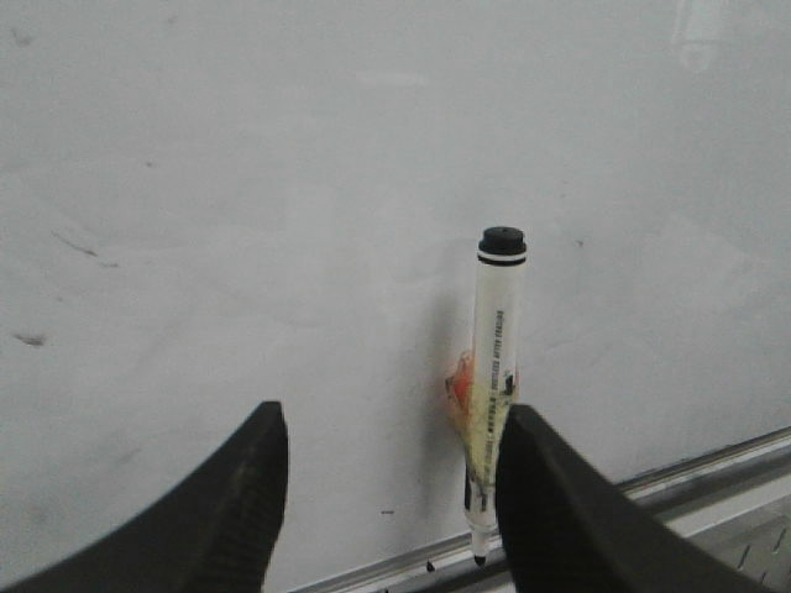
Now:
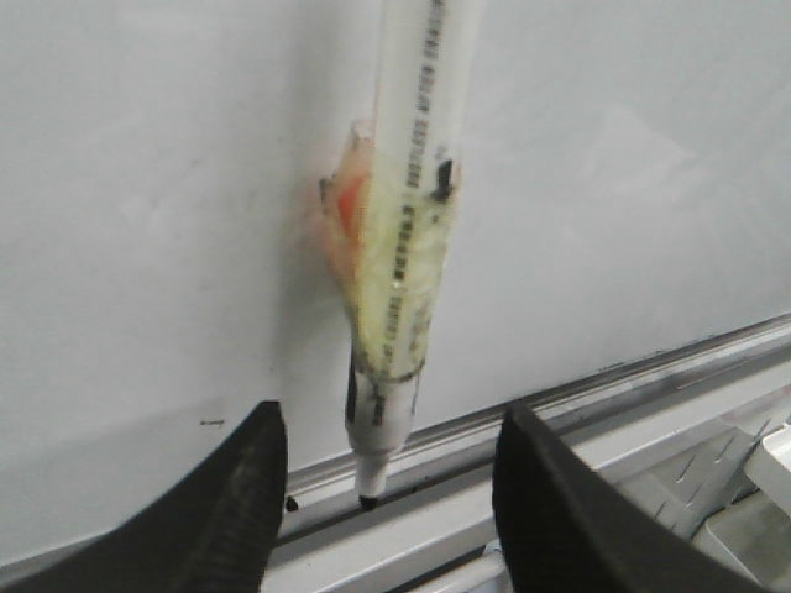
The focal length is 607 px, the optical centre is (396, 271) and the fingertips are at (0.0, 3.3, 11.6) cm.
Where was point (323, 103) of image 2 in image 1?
[446, 344]
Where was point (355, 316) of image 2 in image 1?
[468, 451]
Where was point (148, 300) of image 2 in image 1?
[365, 445]
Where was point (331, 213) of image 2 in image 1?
[453, 398]
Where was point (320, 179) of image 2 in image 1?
[445, 379]
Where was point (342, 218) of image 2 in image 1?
[459, 401]
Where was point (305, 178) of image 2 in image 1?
[438, 378]
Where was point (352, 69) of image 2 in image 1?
[460, 327]
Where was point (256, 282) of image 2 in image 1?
[413, 432]
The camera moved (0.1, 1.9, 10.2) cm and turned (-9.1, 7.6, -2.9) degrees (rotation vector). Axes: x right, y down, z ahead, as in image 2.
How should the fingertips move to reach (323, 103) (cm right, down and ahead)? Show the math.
In image 1: (446, 344)
Lens distortion: small
Corrected for the turn = (446, 344) rotated by (9.1, -7.6, 2.9) degrees = (364, 247)
Disparity in y = 247 - 103 = 144 px
Pixels from centre = 247 - 271 = -24 px
Depth = (focal length × move down - pixels from centre × move ahead) / disparity = (607 × 1.9 - (-24) × 10.2) / 144 = (1153.3 - (-244.8)) / 144 = 1398.1 / 144 = 9.7 cm
Right of the camera = (x - centre x) × depth / focal length = (323 - 396) × 9.7 / 607 = -1.2 cm
Down from the camera = (y - centre y) × depth / focal length = (103 - 271) × 9.7 / 607 = -2.7 cm
From the fingertips = (right, down, depth) - fingertips = (-1.2, -2.7, 9.7) - (0.0, 3.3, 11.6) = (-1.2, -6.0, -1.9) cm
Between the fingers? no
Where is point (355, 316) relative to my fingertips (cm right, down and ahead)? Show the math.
In image 1: (468, 451)
Lens distortion: small
Corrected for the turn = (468, 451) rotated by (9.1, -7.6, 2.9) degrees = (380, 350)
Disparity in y = 350 - 316 = 34 px
Pixels from centre = 350 - 271 = 79 px
Depth = (focal length × move down - pixels from centre × move ahead) / disparity = (607 × 1.9 - 79 × 10.2) / 34 = (1153.3 - 805.8) / 34 = 347.5 / 34 = 10.2 cm
Right of the camera = (x - centre x) × depth / focal length = (355 - 396) × 10.2 / 607 = -0.7 cm
Down from the camera = (y - centre y) × depth / focal length = (316 - 271) × 10.2 / 607 = 0.8 cm
From the fingertips = (right, down, depth) - fingertips = (-0.7, 0.8, 10.2) - (0.0, 3.3, 11.6) = (-0.7, -2.5, -1.4) cm
Between the fingers? no
